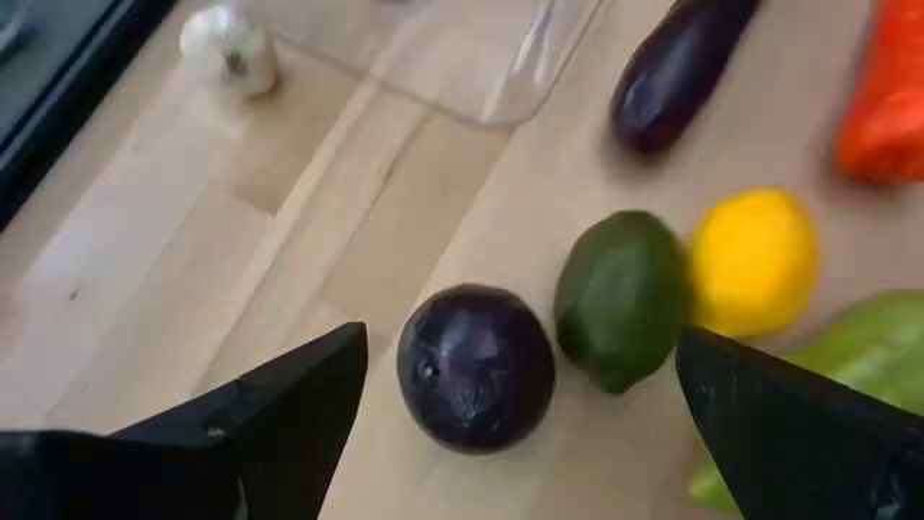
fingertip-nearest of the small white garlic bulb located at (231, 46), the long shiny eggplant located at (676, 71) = the long shiny eggplant
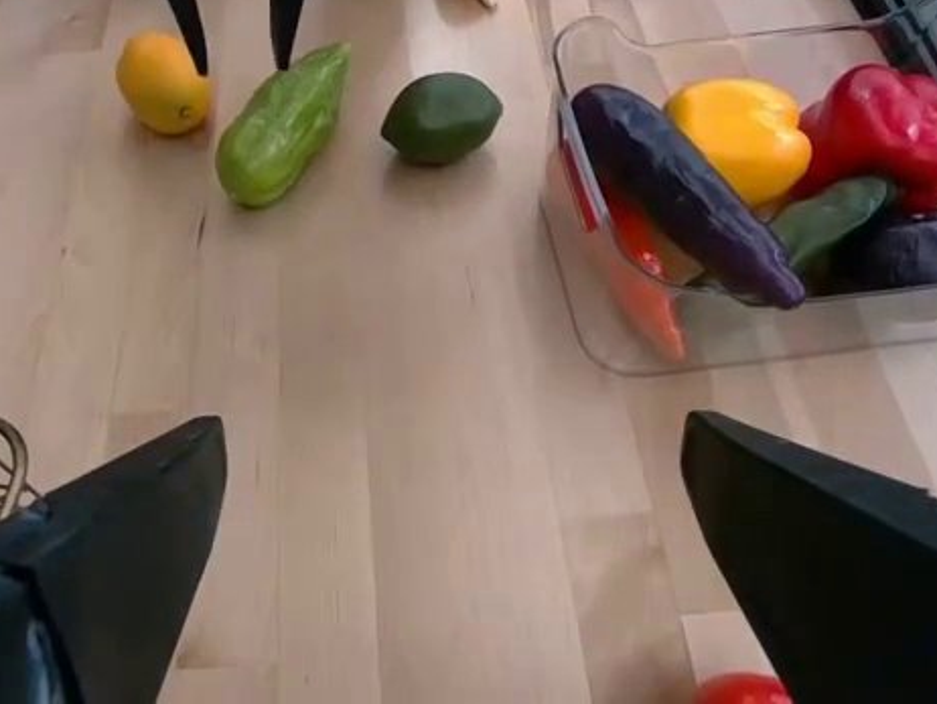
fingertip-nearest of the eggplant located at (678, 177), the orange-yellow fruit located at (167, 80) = the eggplant
